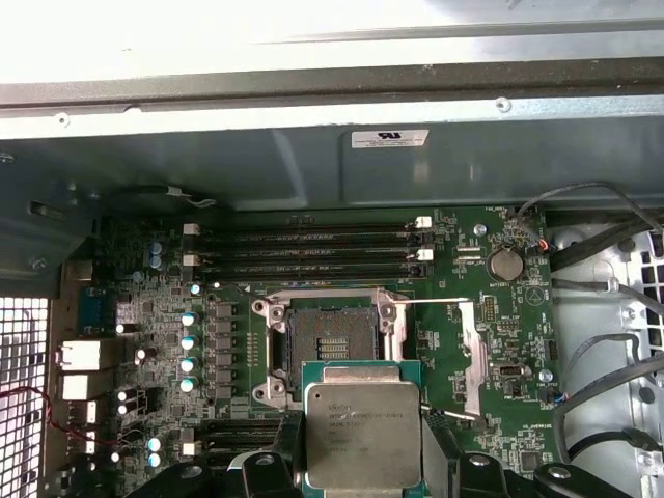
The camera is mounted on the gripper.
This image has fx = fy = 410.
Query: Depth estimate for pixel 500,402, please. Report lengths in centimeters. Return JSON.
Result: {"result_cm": 26}
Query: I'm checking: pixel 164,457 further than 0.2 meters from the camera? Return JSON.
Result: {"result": true}
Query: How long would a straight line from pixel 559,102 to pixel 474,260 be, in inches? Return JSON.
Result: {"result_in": 6}
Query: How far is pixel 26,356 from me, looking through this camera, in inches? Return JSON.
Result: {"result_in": 9}
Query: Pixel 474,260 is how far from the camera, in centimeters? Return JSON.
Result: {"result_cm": 27}
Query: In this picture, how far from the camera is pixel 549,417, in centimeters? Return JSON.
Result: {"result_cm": 25}
